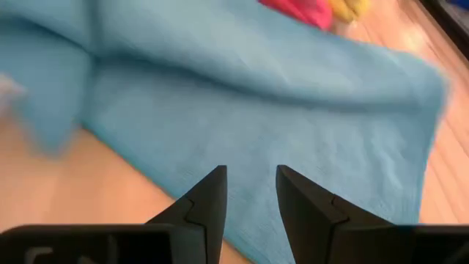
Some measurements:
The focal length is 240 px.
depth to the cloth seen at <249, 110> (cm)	19.5
